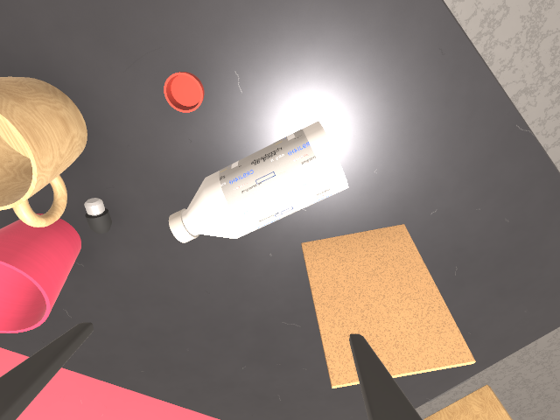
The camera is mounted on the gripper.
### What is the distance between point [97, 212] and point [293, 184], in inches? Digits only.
7.7

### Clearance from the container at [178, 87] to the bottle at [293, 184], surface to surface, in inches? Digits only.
2.1

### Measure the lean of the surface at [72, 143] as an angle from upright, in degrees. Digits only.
3

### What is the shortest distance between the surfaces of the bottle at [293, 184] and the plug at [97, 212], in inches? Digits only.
2.7

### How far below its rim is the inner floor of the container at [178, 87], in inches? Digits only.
0.5

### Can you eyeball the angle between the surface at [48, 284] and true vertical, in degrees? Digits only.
9

